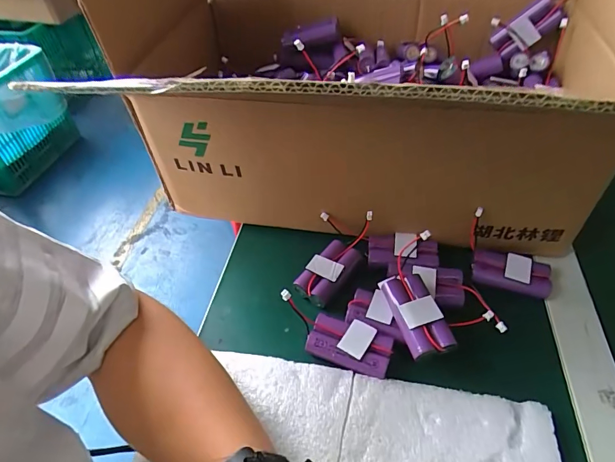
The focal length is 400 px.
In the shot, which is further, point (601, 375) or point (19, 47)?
point (19, 47)

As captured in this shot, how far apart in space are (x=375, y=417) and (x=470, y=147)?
0.22m

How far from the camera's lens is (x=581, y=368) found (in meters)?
0.31

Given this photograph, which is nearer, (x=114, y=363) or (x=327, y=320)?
(x=114, y=363)

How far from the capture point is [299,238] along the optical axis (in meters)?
0.42

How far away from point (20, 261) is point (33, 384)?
2.89 inches

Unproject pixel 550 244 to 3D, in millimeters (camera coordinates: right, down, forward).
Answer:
(229, 13, 378)

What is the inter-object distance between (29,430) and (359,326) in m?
0.23

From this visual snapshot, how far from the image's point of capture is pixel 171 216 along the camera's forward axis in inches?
57.36

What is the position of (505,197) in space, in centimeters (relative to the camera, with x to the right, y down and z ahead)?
(17.2, -2.9, 34.9)

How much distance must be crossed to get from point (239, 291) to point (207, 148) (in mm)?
133

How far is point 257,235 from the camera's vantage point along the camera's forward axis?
43.0 centimetres

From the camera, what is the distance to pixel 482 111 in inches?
11.13

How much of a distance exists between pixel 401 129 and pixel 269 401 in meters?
0.22

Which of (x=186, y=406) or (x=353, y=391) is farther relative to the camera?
(x=353, y=391)

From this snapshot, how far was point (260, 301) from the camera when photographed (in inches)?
14.41

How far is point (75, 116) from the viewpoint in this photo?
168.6 centimetres

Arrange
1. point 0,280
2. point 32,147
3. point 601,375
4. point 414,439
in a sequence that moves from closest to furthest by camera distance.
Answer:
point 0,280
point 414,439
point 601,375
point 32,147

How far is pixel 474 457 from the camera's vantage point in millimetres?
267

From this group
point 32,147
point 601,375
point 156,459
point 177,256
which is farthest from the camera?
point 32,147

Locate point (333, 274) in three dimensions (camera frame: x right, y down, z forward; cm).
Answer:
(2.3, 4.0, 36.1)

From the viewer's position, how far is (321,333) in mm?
326

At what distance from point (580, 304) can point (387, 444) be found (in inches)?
8.64
